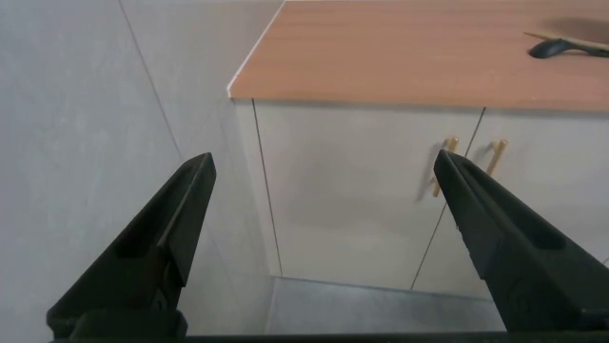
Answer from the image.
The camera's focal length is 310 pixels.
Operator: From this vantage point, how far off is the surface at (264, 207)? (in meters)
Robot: Roughly 0.78 m.
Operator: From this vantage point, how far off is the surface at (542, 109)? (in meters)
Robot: Roughly 0.51 m.
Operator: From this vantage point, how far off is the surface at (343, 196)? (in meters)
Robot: Roughly 0.72 m.
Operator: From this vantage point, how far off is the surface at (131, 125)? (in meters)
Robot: Roughly 0.33 m.
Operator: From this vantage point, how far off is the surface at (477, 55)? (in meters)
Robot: Roughly 0.62 m.
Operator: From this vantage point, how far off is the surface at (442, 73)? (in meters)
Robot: Roughly 0.56 m.
